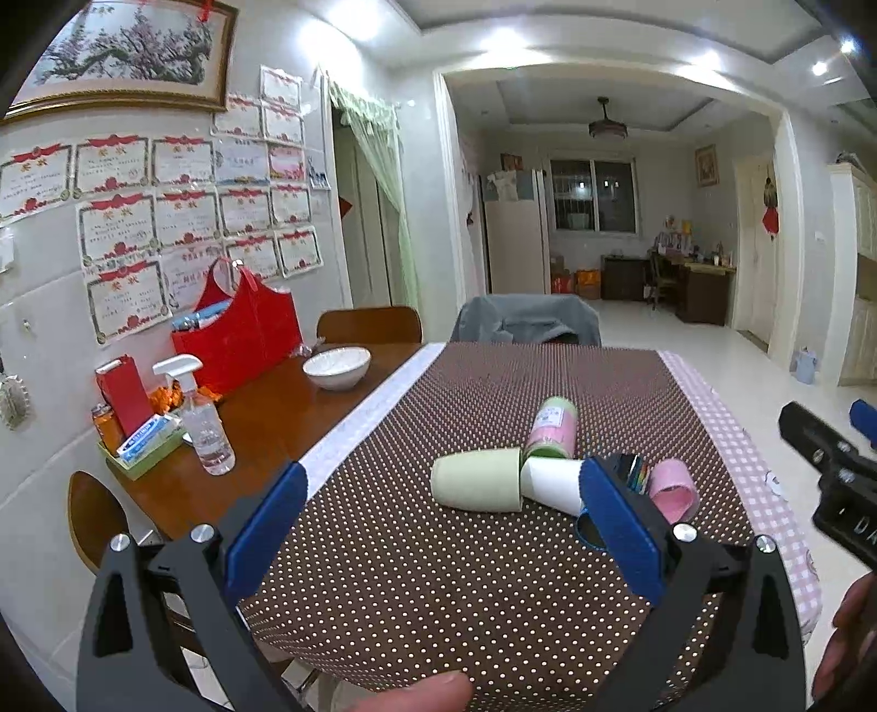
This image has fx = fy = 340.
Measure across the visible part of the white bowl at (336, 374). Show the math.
Actual size ~ 14.7 cm
Edge pixels: (307, 376), (369, 363)
Size in the image = sqrt((369 - 307)**2 + (376 - 363)**2) = 63 px
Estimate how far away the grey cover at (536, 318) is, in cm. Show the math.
Actual size ~ 48.7 cm
Edge pixels: (458, 316), (598, 320)
Size in the image = sqrt((598 - 458)**2 + (320 - 316)**2) = 140 px
Depth = focal length * actual size / size in the image = 340 * 48.7 / 140 = 118.3 cm
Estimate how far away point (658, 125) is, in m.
2.91
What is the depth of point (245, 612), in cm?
24.4
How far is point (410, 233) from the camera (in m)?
2.40
